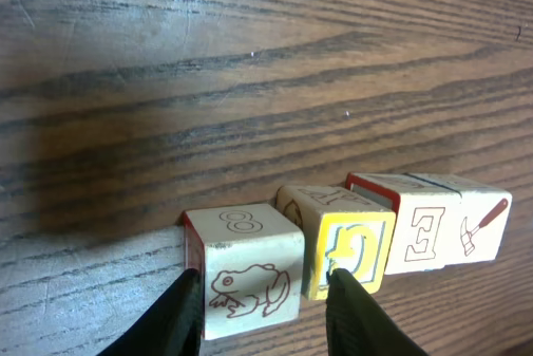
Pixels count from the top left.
<question>How far left or right, up or down, and forward or back must the fingertips move to reach the frog-printed end block at pixel (x=251, y=241)?</question>
<answer>Left 0.2cm, up 1.2cm, forward 0.5cm</answer>
<question>how far ahead along the gripper direction is the yellow-faced block at pixel (x=345, y=223)</question>
<answer>Roughly 1.6cm</answer>
<question>In the wrist camera, up or down from the end effector centerline, how far is the yellow-faced block at pixel (x=345, y=223)?</question>
<answer>Up 1.0cm</answer>
